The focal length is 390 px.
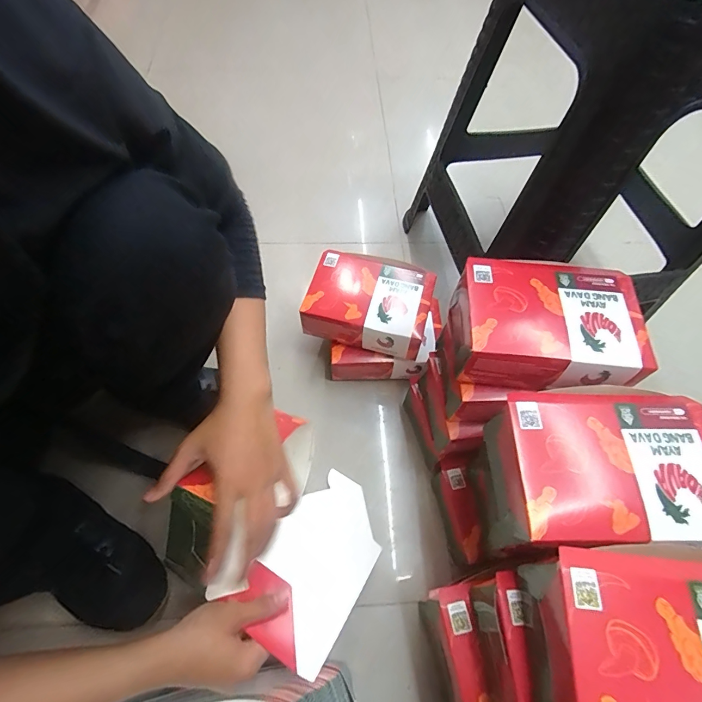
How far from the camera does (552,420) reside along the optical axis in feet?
1.089

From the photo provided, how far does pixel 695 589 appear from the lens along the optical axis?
0.912 feet

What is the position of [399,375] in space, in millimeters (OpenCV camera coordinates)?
(76, 39, 611)

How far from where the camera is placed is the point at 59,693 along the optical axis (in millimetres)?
282

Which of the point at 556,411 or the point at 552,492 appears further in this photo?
the point at 556,411

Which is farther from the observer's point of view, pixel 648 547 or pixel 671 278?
pixel 671 278

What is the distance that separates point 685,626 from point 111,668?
0.420 meters

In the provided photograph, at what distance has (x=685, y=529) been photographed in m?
0.298

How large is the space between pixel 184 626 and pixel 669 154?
852mm

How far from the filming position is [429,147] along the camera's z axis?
3.709ft

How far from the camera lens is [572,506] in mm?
303

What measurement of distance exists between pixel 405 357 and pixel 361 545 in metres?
0.251

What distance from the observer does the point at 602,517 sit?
300 mm

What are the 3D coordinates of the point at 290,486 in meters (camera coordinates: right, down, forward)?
(-0.056, 0.126, 0.363)

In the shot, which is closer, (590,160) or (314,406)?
(590,160)

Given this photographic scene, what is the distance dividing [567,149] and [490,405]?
0.275m

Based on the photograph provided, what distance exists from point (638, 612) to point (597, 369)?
193mm

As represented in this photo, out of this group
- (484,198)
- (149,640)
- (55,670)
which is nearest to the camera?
(55,670)

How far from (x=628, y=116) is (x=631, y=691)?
0.439m

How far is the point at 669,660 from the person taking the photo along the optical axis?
0.257 meters

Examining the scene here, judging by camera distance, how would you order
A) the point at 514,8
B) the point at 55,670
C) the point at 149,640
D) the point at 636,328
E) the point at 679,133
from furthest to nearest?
the point at 679,133 → the point at 514,8 → the point at 636,328 → the point at 149,640 → the point at 55,670

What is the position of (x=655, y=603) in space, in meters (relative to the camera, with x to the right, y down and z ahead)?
(0.212, 0.176, 0.272)

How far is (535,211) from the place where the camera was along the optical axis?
461 mm
